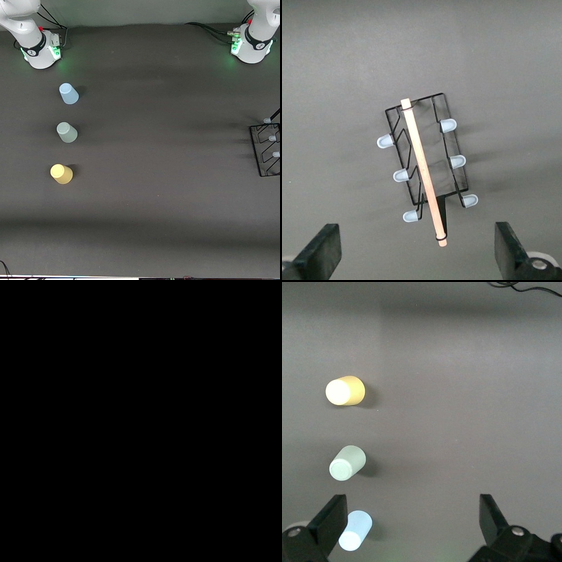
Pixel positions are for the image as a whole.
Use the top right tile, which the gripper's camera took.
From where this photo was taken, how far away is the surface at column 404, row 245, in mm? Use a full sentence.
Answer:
Relative to the camera, the surface at column 404, row 245 sits at a depth of 636mm.
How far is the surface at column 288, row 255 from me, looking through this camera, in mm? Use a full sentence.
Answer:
The estimated depth of the surface at column 288, row 255 from the camera is 654mm.
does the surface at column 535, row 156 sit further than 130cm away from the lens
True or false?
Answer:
false
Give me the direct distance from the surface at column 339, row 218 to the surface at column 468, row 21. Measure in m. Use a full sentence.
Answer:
The direct distance between the surface at column 339, row 218 and the surface at column 468, row 21 works out to 0.529m.
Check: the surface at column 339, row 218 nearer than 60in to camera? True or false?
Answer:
true
